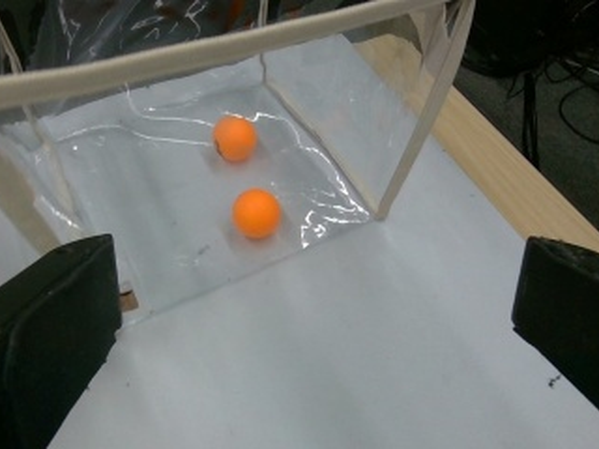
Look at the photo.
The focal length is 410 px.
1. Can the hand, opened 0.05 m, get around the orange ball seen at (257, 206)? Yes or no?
yes
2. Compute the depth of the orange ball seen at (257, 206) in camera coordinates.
approx. 0.325 m
